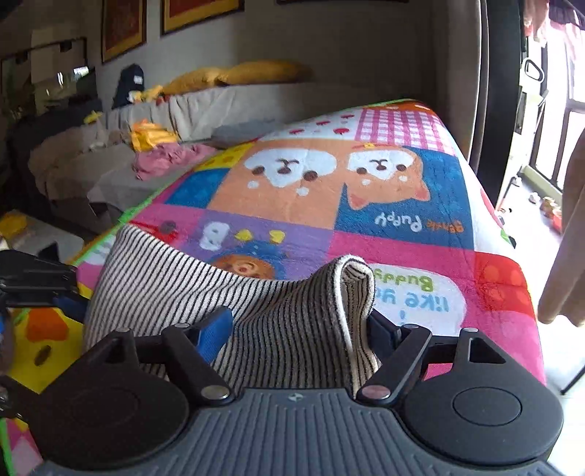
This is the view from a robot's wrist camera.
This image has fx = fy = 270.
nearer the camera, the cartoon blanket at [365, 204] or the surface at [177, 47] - the cartoon blanket at [365, 204]
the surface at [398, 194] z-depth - 36.9cm
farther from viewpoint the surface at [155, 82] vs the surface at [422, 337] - the surface at [155, 82]
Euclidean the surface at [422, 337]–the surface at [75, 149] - 245.1cm
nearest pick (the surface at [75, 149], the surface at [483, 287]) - the surface at [483, 287]
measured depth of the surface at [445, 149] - 40.5cm
